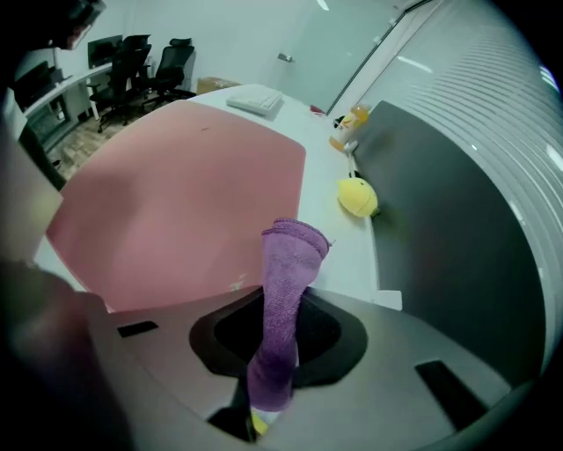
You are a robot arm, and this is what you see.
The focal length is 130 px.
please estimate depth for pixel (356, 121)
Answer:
Roughly 34.5 cm.
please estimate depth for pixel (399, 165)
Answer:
Roughly 23.0 cm.
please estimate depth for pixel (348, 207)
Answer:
Roughly 25.3 cm.
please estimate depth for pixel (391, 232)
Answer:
Roughly 21.5 cm.
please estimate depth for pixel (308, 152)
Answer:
Roughly 33.1 cm.
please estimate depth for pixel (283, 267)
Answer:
Roughly 9.3 cm.
